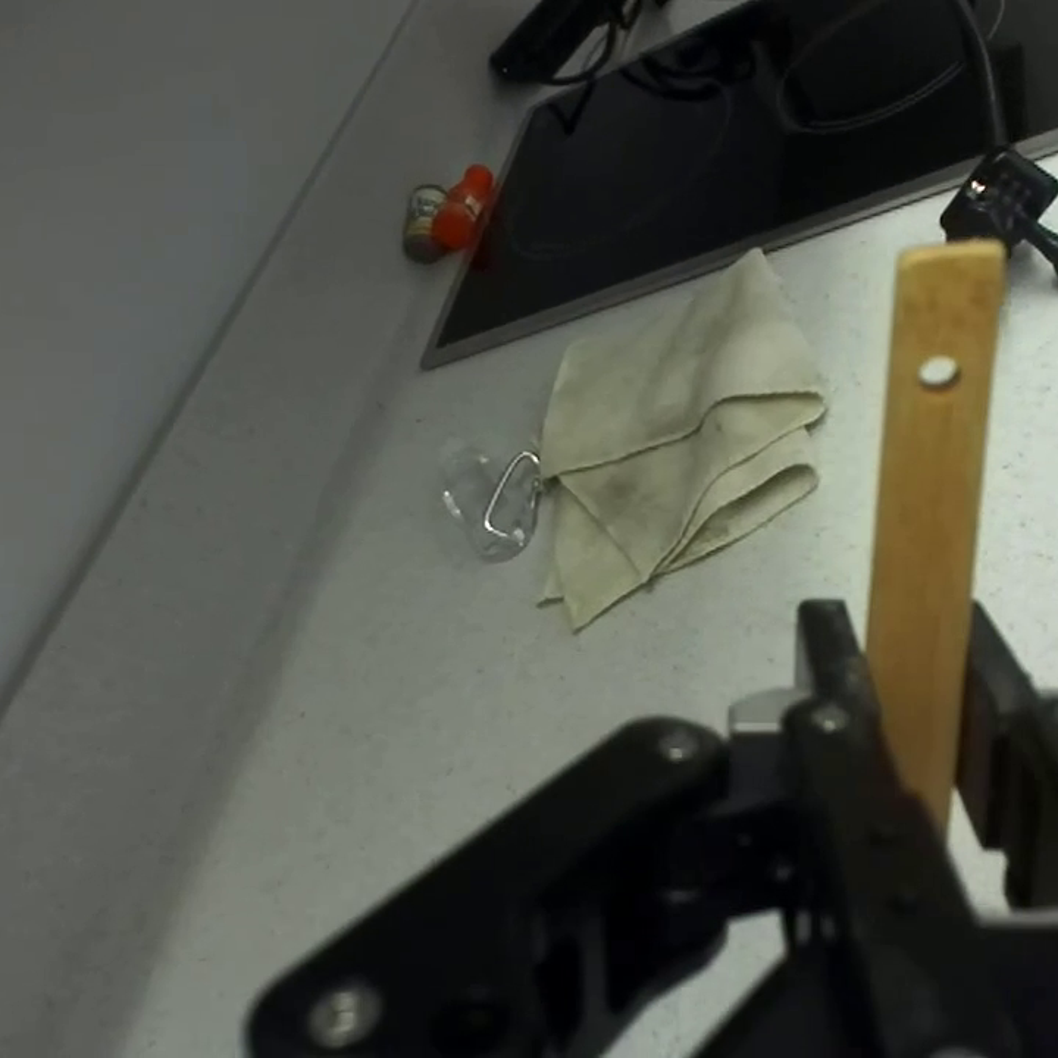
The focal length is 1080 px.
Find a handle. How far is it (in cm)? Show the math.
Pixel: (938, 500)
Opposite edges: (874, 530), (977, 539)
Span in the image = √((977 − 874)² + (539 − 530)²) = 103 px
Physical span ≈ 1.3 cm
Distance from the camera = focal length × physical span ÷ span in the image = 1080 × 1.3 ÷ 103 = 13.6 cm
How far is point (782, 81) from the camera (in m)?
0.680
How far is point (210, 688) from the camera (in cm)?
59.0
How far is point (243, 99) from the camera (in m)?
0.718
